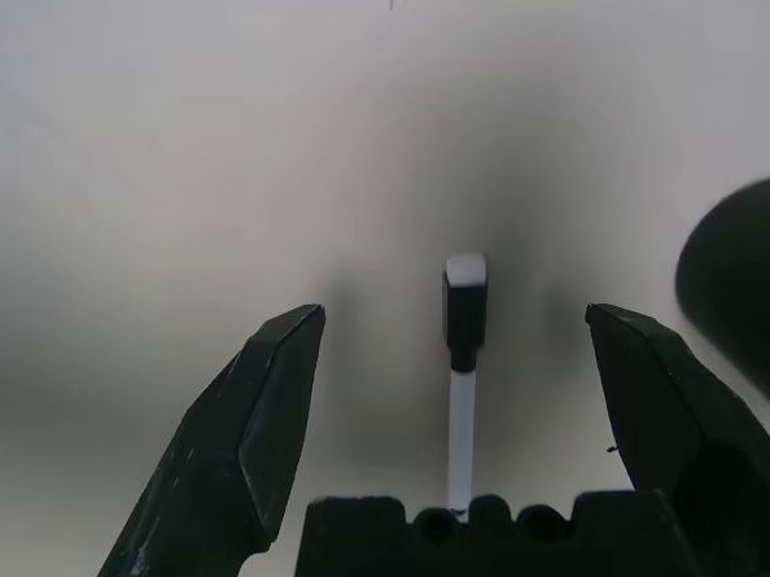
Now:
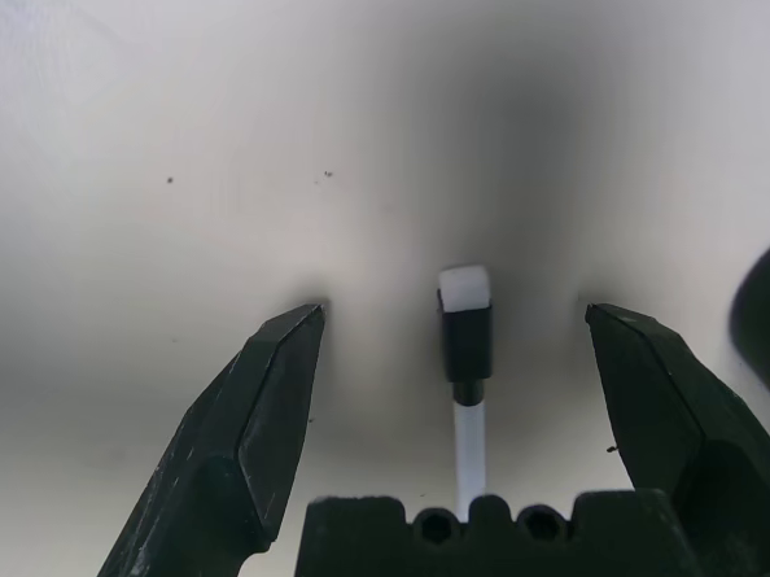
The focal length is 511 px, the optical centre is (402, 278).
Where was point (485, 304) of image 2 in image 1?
[482, 282]
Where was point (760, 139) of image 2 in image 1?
[676, 136]
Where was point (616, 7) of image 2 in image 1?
[555, 47]
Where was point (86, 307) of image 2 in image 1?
[169, 296]
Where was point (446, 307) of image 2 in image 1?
[451, 283]
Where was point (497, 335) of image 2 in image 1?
[493, 307]
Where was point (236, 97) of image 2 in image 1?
[290, 125]
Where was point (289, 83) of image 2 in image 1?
[328, 113]
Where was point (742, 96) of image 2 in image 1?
[656, 105]
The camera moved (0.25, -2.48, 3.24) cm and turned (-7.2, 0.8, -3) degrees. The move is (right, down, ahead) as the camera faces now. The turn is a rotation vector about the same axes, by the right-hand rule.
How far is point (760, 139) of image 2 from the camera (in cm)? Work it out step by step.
Same point in image 1: (676, 136)
Lens distortion: small
With the camera's turn undone = (676, 136) rotated by (7.2, -0.8, 3) degrees = (687, 81)
Shift in x = 687 - 760 = -73 px
Pixels from centre = 687 - 402 = 285 px
Depth = (focal length × move right - pixels from centre × move ahead) / shift = (511 × 0.25 - 285 × 3.24) / (-73) = (127.75 - 923.4) / (-73) = -795.65 / (-73) = 10.9 cm
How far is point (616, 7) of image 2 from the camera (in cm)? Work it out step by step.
Same point in image 1: (555, 47)
Lens distortion: small
With the camera's turn undone = (555, 47) rotated by (7.2, -0.8, 3) degrees = (572, -25)
Shift in x = 572 - 616 = -44 px
Pixels from centre = 572 - 402 = 170 px
Depth = (focal length × move right - pixels from centre × move ahead) / shift = (511 × 0.25 - 170 × 3.24) / (-44) = (127.75 - 550.8) / (-44) = -423.05 / (-44) = 9.6 cm
